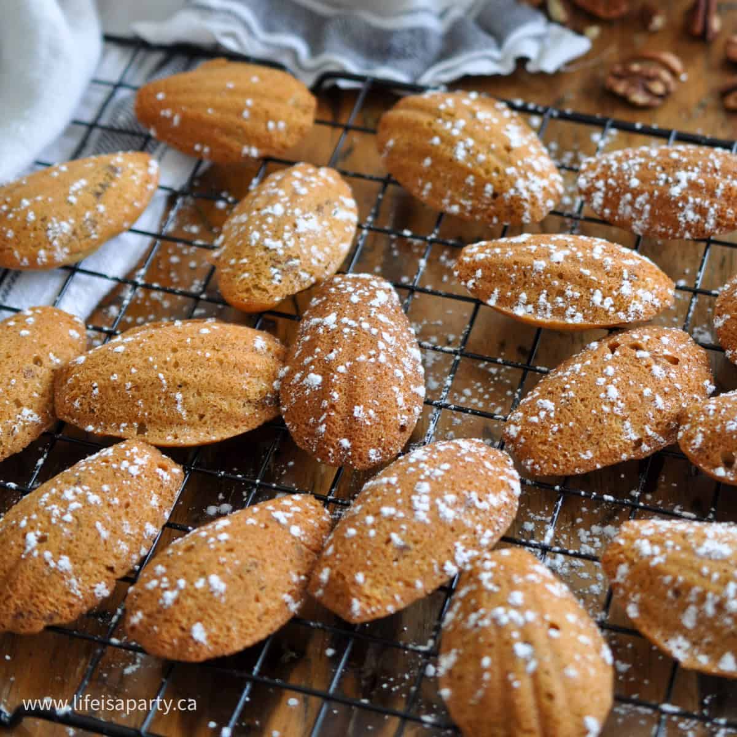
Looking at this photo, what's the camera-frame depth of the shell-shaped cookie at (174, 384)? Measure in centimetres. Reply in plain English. Approximately 45.4 centimeters.
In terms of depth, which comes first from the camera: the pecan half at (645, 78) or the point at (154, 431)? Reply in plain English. The point at (154, 431), I think.
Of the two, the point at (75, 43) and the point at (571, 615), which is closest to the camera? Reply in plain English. I'd say the point at (571, 615).
